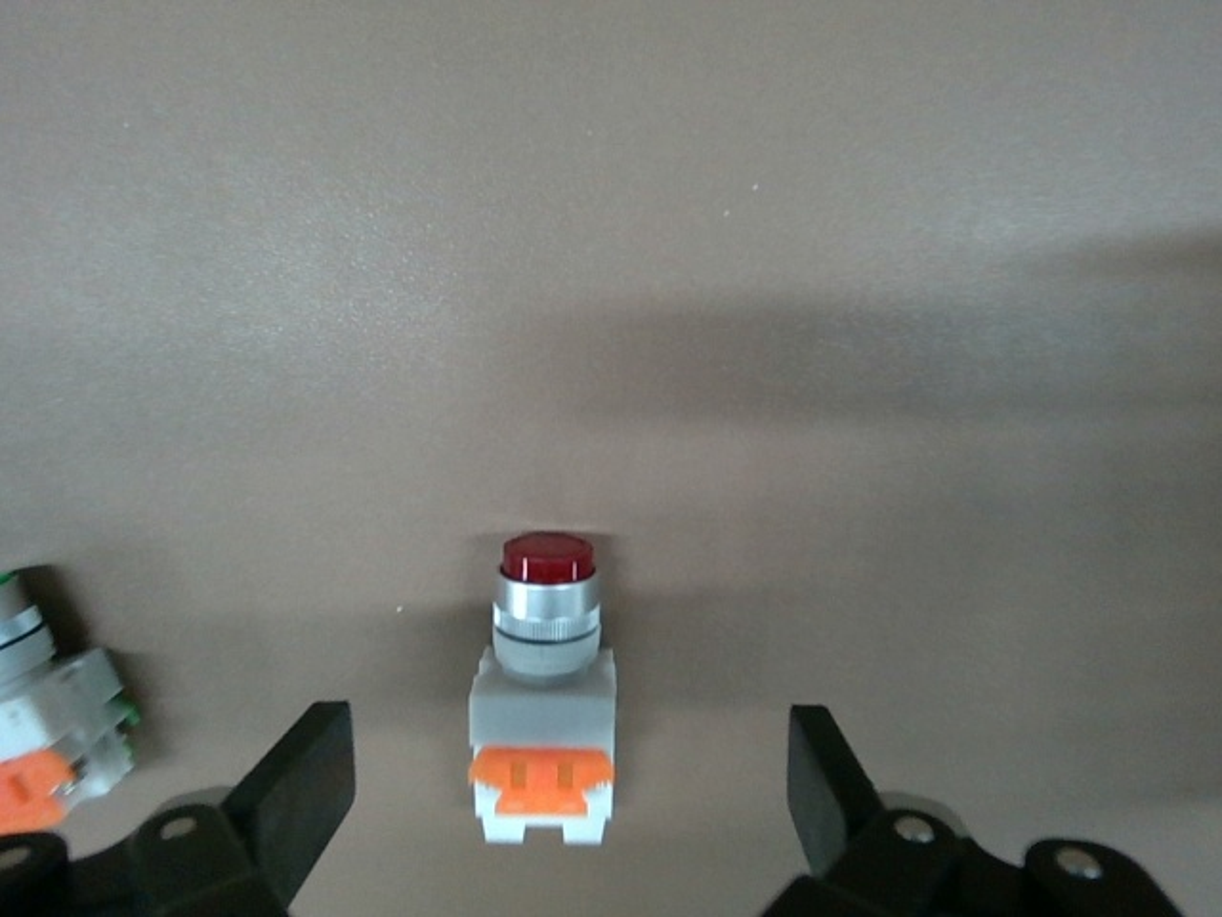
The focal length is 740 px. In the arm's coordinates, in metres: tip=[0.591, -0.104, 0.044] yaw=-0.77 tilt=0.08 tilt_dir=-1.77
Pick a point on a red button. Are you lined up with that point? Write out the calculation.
Red button: at (547, 709)
Spot straight below the gripper: (572, 702)
Error right in the picture ~ -0.006 m
Error up in the picture ~ -0.002 m
Picture right, in the arm's axes = (cos(yaw), sin(yaw)) = (cos(-0.77), sin(-0.77)) = (0.718, -0.696)
Picture up, in the arm's axes = (-sin(yaw), cos(yaw)) = (0.696, 0.718)
Move = error right * picture right + error up * picture up = -0.006 * (0.718, -0.696) + (-0.002) * (0.696, 0.718) = (-0.006, 0.003) m
Target = tip + move = (0.591, -0.104) + (-0.006, 0.003) = (0.585, -0.101) m
Length of the move = sqrt((-0.006)**2 + 0.003**2) = 0.007 m
Lined up (within 0.02 m)? 0.007 < 0.02, so yes
